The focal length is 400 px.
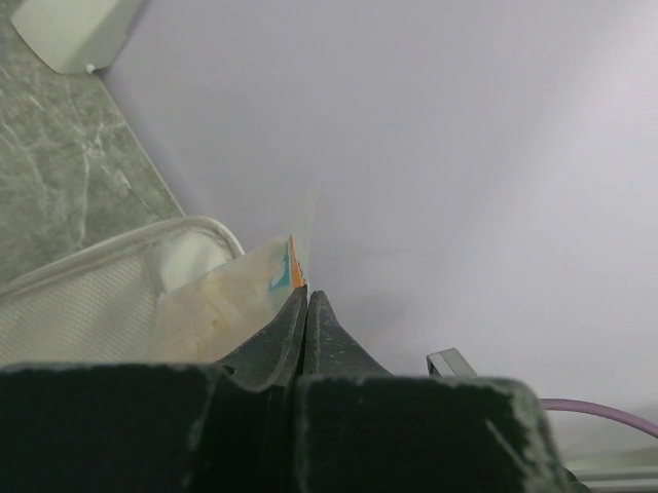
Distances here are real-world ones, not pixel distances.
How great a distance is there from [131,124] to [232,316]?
57.2 cm

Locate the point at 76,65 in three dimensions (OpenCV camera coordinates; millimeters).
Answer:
(-350, -256, 554)

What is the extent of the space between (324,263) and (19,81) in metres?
0.463

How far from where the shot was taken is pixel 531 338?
1.829 feet

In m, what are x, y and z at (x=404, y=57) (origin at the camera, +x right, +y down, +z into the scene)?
(0.090, -0.225, 0.469)

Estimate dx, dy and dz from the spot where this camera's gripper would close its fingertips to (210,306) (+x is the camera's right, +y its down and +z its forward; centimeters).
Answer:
(-4.5, 0.7, 2.6)

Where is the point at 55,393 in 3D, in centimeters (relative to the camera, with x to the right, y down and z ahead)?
(-2.2, 1.2, 3.3)

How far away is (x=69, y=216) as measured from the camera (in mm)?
487

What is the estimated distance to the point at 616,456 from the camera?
59.7cm

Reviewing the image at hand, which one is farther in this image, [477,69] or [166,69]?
[166,69]

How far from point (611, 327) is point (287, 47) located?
55.1 centimetres

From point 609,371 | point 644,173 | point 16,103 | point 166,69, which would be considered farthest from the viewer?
point 166,69

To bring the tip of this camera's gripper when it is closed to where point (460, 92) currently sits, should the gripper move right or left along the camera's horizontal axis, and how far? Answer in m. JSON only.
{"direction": "right", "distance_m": 0.159}

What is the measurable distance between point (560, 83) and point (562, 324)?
0.304 metres

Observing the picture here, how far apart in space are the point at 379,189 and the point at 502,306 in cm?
23.3

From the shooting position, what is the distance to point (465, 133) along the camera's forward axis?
47.9 cm

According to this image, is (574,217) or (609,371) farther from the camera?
(609,371)

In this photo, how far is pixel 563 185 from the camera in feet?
1.526

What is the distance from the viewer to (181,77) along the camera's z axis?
0.584 metres

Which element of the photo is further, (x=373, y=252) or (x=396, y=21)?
(x=373, y=252)

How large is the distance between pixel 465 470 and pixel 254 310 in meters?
0.143

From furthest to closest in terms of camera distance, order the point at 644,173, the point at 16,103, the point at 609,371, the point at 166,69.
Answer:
1. the point at 166,69
2. the point at 609,371
3. the point at 16,103
4. the point at 644,173

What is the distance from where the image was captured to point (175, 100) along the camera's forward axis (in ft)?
1.978

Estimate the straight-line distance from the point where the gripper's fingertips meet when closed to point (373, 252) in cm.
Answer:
44.2

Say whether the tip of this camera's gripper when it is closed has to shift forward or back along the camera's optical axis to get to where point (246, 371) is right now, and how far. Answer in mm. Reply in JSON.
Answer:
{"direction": "back", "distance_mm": 75}

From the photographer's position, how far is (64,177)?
499mm

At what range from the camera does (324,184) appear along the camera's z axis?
569mm
